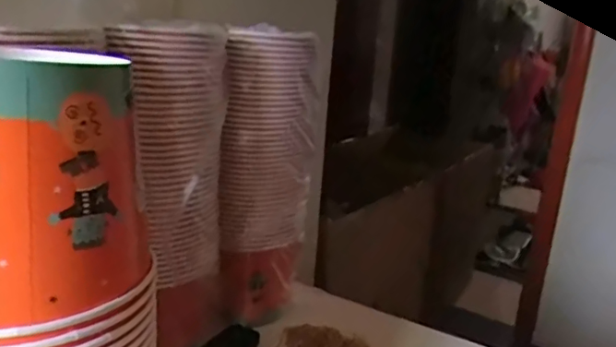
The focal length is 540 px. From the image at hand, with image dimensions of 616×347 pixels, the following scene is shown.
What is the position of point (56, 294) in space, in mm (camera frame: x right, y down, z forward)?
(-131, 63, 282)

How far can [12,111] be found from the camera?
257 mm

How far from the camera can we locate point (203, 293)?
0.726 m

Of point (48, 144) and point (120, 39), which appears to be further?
point (120, 39)

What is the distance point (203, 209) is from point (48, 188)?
0.388m

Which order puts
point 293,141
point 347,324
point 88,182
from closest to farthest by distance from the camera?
point 88,182, point 293,141, point 347,324

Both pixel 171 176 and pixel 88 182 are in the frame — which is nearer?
pixel 88 182

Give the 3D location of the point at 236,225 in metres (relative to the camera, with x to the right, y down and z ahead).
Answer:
(-0.097, 0.071, 0.737)

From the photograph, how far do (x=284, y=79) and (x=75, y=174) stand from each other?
17.58 inches

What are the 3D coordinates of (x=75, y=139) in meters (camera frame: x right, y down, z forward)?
(-0.120, -0.017, 0.280)

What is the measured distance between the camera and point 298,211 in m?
0.794

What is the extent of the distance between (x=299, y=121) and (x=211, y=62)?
18.2cm

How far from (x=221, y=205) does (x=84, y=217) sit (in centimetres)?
43.8

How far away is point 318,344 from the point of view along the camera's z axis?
2.292 ft

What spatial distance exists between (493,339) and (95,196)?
2084 millimetres

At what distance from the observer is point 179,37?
57.0 cm

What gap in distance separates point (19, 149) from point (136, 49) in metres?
0.323

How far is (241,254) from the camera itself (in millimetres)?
752

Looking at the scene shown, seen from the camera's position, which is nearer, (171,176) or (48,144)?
(48,144)

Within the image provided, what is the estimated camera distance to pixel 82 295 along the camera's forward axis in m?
0.293

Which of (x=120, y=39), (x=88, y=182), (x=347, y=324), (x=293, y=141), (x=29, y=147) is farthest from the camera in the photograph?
(x=347, y=324)

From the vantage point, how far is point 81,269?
0.291m

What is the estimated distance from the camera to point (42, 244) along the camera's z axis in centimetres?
27.4
